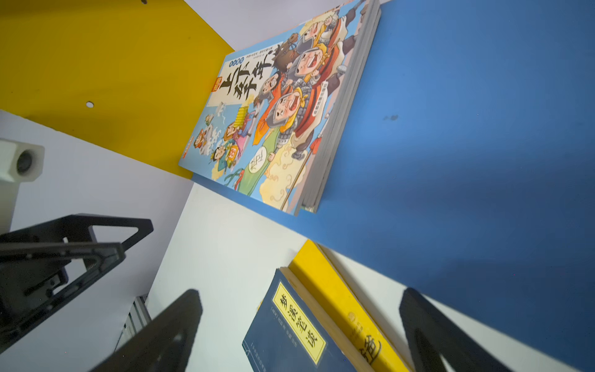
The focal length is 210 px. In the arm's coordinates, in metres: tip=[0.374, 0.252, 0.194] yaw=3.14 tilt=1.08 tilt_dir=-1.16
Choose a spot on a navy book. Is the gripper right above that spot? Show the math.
Navy book: at (284, 341)
Where the gripper would land: (341, 301)
Gap right in the picture ≈ -0.148 m
Gap up in the picture ≈ -0.046 m
Picture right, in the arm's axes = (cos(yaw), sin(yaw)) = (cos(3.14), sin(3.14)) = (-1.000, 0.002)
Picture up, in the arm's axes = (-sin(yaw), cos(yaw)) = (-0.002, -1.000)
Move = gap right × picture right + gap up × picture up = -0.148 × (-1.000, 0.002) + (-0.046) × (-0.002, -1.000) = (0.148, 0.046) m
New position = tip + move = (0.374, 0.252) + (0.148, 0.046) = (0.522, 0.298) m
Distance to move = √(0.148² + 0.046²) = 0.155 m
Lined up (within 0.02 m)? 0.155 ≥ 0.02, so no
